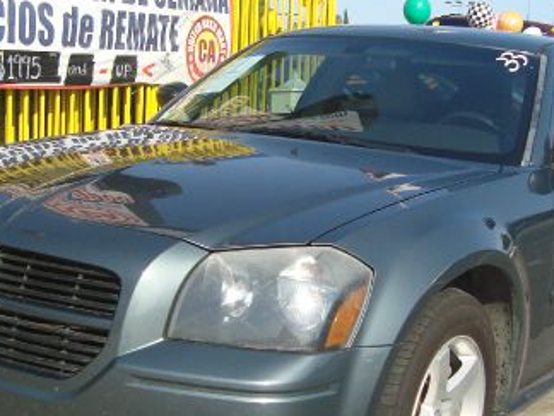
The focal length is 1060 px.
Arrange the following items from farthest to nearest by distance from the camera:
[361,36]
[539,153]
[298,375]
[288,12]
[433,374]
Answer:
[288,12]
[361,36]
[539,153]
[433,374]
[298,375]

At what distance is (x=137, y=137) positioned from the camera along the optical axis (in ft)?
14.0

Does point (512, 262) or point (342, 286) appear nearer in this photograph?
point (342, 286)

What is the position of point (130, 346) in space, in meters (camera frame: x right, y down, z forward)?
(-0.39, 0.37, 2.80)

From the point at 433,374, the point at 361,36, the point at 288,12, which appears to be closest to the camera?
the point at 433,374

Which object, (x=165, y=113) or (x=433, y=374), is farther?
(x=165, y=113)

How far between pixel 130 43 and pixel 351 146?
14.9 feet

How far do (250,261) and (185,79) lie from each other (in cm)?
616

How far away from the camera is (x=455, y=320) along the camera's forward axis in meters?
3.24

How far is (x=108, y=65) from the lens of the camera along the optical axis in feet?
26.5

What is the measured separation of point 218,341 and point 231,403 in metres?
0.17

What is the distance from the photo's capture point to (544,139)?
417 cm

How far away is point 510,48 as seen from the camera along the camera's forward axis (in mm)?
4542

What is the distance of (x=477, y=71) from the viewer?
4.44 metres

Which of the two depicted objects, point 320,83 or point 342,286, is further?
point 320,83

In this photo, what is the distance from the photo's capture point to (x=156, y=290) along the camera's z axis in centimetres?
282

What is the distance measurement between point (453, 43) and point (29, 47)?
12.3 feet

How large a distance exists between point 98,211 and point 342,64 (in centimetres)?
189

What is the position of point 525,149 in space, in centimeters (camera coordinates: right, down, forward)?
(96, -22, 407)

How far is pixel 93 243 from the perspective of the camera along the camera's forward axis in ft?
9.60

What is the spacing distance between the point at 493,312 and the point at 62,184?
61.1 inches

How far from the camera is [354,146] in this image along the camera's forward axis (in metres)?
4.09

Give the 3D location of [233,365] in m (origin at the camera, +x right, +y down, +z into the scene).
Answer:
(-0.11, 0.41, 2.77)
